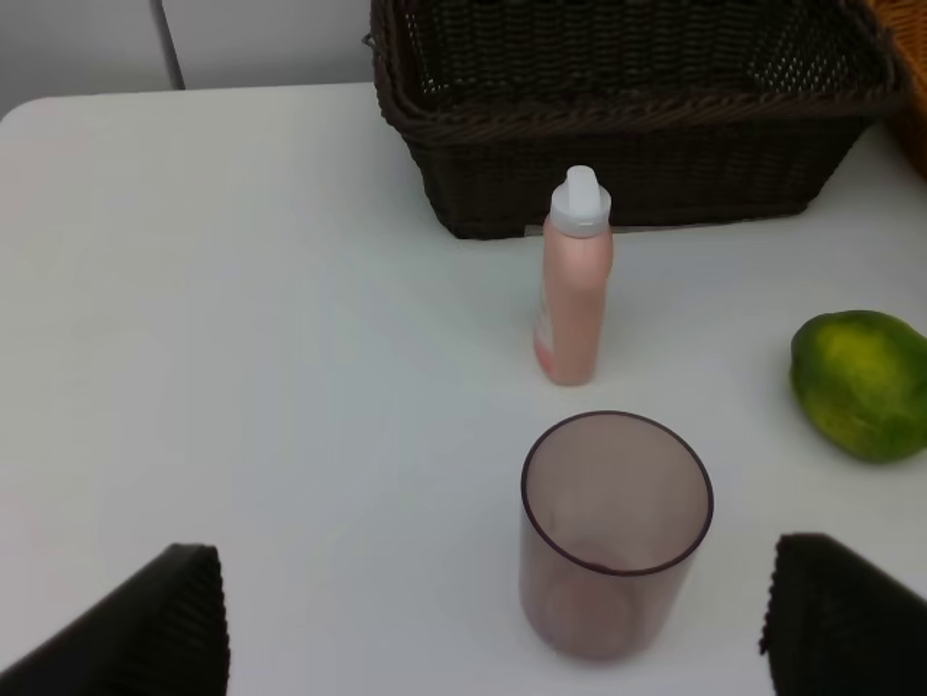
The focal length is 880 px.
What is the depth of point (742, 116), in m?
0.466
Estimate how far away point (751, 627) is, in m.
0.386
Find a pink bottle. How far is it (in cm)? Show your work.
Location: (577, 232)
Edge pixels: (543, 273), (606, 279)
Size in pixels = √((606 - 543)² + (279 - 273)²) = 63 px
True size ≈ 3.1 cm
Depth = focal length × true size / size in pixels = 880 × 3.1 / 63 = 43.3 cm
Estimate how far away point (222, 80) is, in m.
0.674
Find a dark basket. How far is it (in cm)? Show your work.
Location: (710, 109)
Edge pixels: (387, 119), (878, 119)
Size in pixels = 878 - 387 = 491 px
True size ≈ 26.6 cm
Depth = focal length × true size / size in pixels = 880 × 26.6 / 491 = 47.7 cm
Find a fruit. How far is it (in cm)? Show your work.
Location: (858, 361)
Edge pixels: (858, 311), (858, 456)
Size in pixels = 456 - 311 = 145 px
True size ≈ 7.1 cm
Depth = focal length × true size / size in pixels = 880 × 7.1 / 145 = 43.1 cm
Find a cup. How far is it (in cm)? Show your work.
Location: (616, 492)
Edge pixels: (615, 657), (618, 412)
Size in pixels = √((618 - 615)² + (657 - 412)²) = 245 px
True size ≈ 10.3 cm
Depth = focal length × true size / size in pixels = 880 × 10.3 / 245 = 37.0 cm
